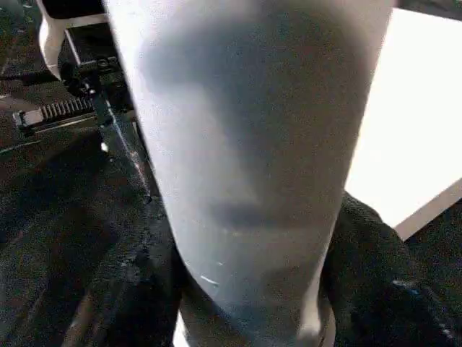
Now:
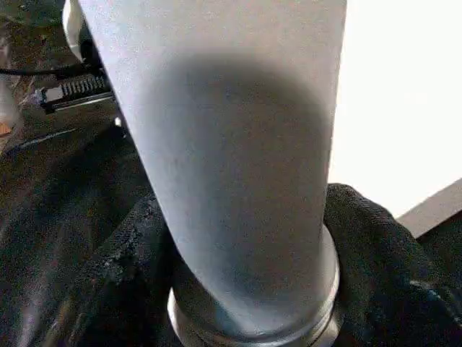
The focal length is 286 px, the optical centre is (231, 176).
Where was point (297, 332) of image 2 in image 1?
out of view
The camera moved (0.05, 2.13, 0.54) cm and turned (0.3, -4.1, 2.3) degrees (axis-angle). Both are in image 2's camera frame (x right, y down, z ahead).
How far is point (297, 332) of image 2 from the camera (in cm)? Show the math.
In image 1: out of view, so can't triangulate
Estimated depth ≈ 7.8 cm
